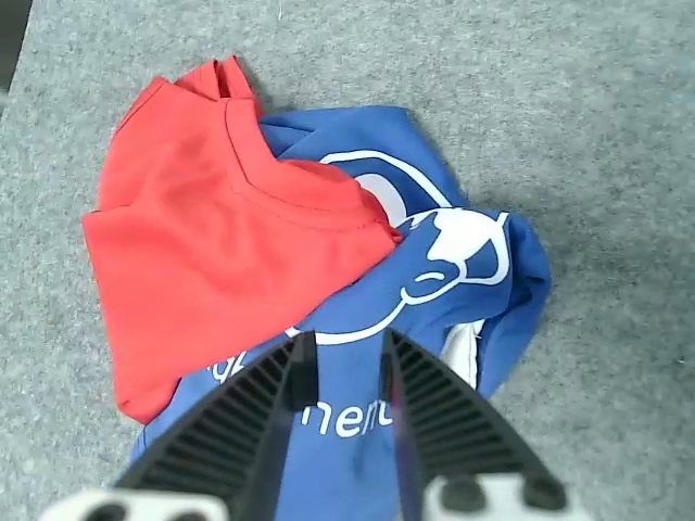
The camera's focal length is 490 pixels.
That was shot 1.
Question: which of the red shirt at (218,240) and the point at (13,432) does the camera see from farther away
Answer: the point at (13,432)

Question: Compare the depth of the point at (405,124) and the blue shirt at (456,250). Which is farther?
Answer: the point at (405,124)

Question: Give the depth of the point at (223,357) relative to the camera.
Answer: ~22.4 cm

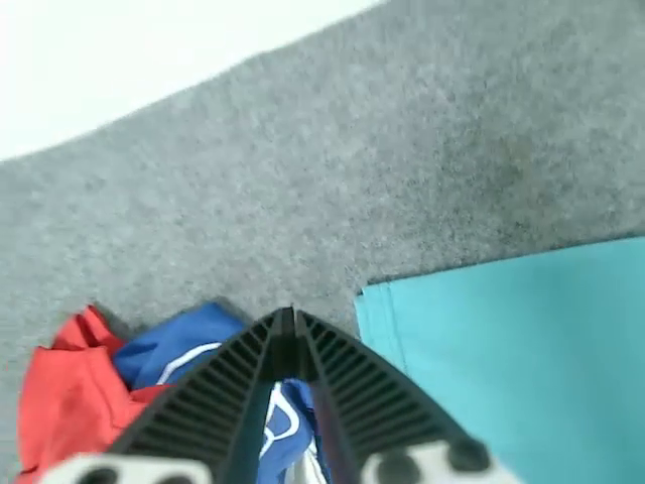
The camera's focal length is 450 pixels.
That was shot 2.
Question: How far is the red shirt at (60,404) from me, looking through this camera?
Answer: ~31.8 cm

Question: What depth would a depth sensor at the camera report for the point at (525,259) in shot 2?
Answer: ~29.8 cm

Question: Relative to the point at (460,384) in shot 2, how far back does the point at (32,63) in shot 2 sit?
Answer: ~7.1 cm

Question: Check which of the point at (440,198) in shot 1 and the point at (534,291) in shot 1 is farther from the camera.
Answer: the point at (440,198) in shot 1

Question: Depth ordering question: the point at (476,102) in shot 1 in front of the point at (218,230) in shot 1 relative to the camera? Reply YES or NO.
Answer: NO

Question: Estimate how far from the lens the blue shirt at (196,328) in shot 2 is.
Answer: ~33.0 cm

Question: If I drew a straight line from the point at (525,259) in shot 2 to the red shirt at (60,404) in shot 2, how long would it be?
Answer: ~33.2 cm

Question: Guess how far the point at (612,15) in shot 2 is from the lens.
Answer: ~31.5 cm

